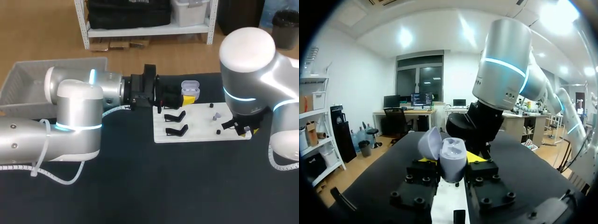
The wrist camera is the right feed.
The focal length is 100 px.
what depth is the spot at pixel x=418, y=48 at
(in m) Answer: Approx. 2.419 m.
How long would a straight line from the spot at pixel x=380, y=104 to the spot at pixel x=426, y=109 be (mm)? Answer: Approx. 1492 mm.
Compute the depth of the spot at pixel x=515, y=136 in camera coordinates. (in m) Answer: Approx. 1.339 m.
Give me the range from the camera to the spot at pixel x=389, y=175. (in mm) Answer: Approx. 230 mm.
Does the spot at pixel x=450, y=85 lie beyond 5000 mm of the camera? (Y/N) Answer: N.
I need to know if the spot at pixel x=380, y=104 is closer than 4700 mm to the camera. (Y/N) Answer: Y.
